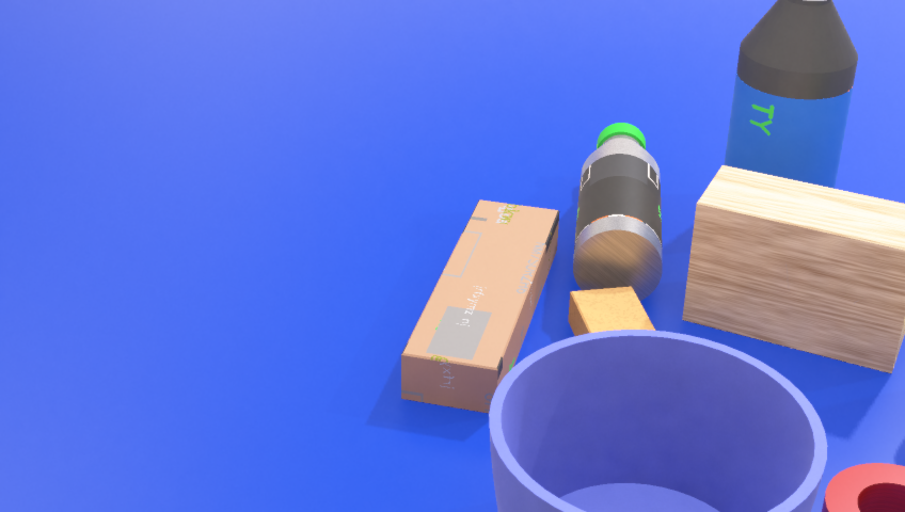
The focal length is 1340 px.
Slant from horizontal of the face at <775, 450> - 83 degrees
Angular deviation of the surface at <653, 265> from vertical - 0 degrees
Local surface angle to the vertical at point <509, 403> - 5 degrees
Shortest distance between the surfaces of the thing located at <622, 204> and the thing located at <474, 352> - 1.0 cm
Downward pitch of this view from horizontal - 31 degrees
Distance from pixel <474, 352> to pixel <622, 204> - 13.8 cm
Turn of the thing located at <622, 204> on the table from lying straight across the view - 83 degrees
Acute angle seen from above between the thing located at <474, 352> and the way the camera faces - 14 degrees
